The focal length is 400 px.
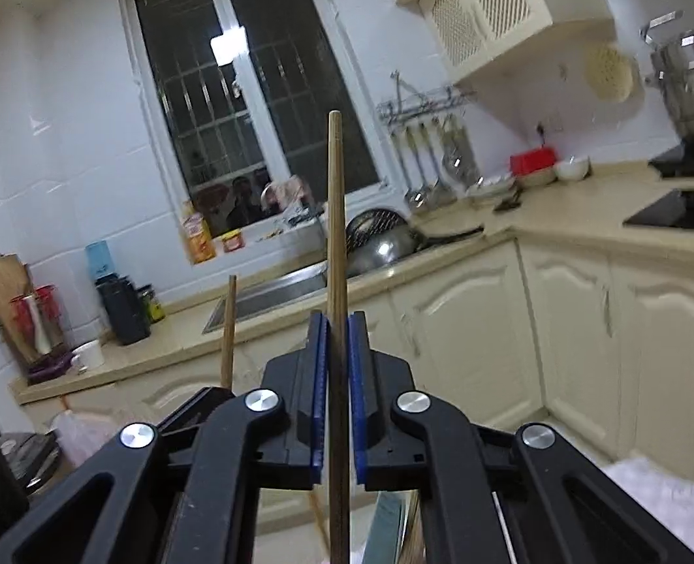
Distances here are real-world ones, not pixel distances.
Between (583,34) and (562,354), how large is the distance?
110.9 cm

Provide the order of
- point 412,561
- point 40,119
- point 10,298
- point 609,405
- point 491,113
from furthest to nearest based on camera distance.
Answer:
1. point 491,113
2. point 40,119
3. point 10,298
4. point 609,405
5. point 412,561

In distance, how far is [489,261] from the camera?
1.17m

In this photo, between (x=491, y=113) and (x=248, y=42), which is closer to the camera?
(x=248, y=42)

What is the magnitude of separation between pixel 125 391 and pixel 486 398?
45.05 inches

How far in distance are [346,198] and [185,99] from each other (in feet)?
2.76

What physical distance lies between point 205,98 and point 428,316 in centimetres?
129.2

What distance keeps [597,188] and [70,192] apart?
2048mm

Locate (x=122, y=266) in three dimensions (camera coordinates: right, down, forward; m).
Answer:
(-0.932, -0.040, 1.497)

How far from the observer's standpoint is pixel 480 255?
1.16 metres

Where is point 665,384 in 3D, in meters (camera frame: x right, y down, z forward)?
(0.717, 0.267, 0.684)

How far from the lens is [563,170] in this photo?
140.6cm

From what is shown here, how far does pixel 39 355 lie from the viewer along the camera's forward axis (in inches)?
41.04

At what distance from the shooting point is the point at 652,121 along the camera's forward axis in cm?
97.5

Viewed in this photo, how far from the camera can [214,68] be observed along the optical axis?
4.991ft

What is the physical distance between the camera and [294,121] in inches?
64.34

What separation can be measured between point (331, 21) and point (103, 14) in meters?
1.08

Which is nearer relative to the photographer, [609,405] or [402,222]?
[609,405]

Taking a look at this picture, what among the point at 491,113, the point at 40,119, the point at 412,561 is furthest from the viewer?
the point at 491,113

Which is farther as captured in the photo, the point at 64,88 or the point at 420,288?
the point at 64,88

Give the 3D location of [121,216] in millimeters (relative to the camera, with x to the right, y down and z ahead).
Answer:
(-931, -244, 1467)

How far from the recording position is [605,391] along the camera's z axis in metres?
0.94

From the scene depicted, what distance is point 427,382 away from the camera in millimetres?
1209
